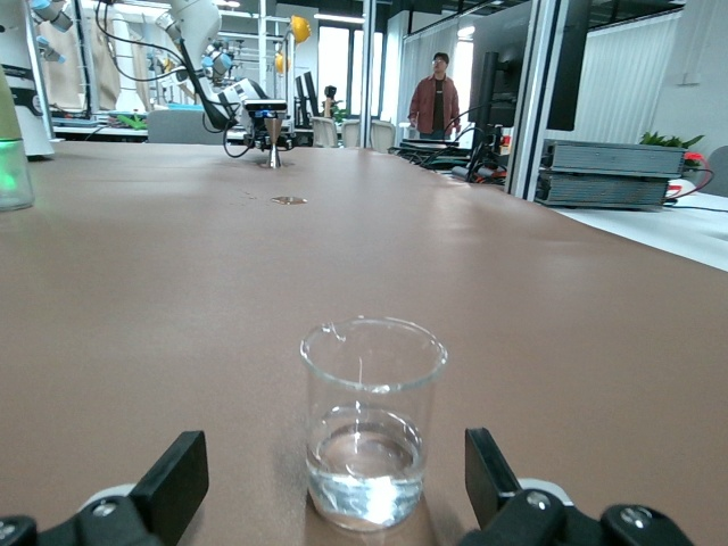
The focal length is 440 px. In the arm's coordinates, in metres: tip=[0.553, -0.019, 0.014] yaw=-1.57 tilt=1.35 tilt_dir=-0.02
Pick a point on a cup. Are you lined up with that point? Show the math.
Cup: pixel (375, 369)
Going straight down, the gripper lands at: (336, 462)
Gap right in the image: about 0.018 m
Gap up in the image: about 0.076 m
Image right, in the arm's axes = (cos(yaw), sin(yaw)) = (cos(-1.57), sin(-1.57)) = (0.001, -1.000)
Image up, in the arm's axes = (-sin(yaw), cos(yaw)) = (1.000, 0.001)
Move = gap right * image right + gap up * image up = 0.018 * (0.001, -1.000) + 0.076 * (1.000, 0.001) = (0.076, -0.018) m
New position = tip + move = (0.553, -0.019) + (0.076, -0.018) = (0.629, -0.037) m
Distance to move = sqrt(0.076^2 + (-0.018)^2) = 0.078 m
Lined up (within 0.02 m)? 0.078 >= 0.02, so no
